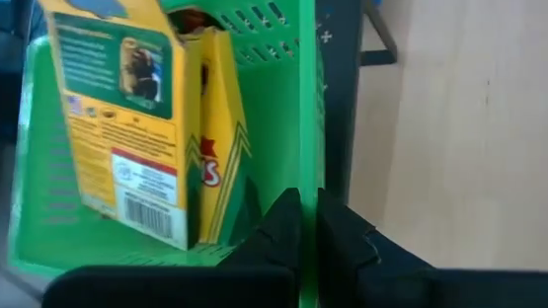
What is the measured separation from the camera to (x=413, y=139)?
1.032ft

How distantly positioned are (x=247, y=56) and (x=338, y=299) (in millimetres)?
117

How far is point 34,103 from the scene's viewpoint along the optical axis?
0.159 m

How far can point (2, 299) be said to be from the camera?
94.96 inches

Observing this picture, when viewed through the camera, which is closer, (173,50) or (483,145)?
(173,50)

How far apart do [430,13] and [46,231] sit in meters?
0.358

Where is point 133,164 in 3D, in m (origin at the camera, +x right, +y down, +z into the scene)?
(-0.062, 0.005, 0.142)

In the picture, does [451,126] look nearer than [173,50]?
No

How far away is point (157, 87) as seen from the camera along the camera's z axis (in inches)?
4.80

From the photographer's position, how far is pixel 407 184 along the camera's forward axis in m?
0.315

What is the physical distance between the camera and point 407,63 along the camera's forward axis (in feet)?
1.053

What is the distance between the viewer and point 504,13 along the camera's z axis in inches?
11.13

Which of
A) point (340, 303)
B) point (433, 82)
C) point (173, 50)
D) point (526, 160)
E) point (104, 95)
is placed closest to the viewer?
point (340, 303)

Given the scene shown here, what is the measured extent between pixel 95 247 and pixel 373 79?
0.293 metres

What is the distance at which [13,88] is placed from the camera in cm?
217.3

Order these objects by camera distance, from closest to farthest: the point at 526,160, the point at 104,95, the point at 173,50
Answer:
the point at 173,50 < the point at 104,95 < the point at 526,160

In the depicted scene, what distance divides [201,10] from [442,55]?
265mm

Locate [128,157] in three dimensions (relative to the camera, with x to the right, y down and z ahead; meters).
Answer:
(-0.064, 0.002, 0.141)

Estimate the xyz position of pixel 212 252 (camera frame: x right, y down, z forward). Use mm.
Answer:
(-27, 44, 144)

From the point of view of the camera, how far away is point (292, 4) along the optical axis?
0.386 feet

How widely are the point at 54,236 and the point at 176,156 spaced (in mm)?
88

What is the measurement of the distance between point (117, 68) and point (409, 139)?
0.900 feet
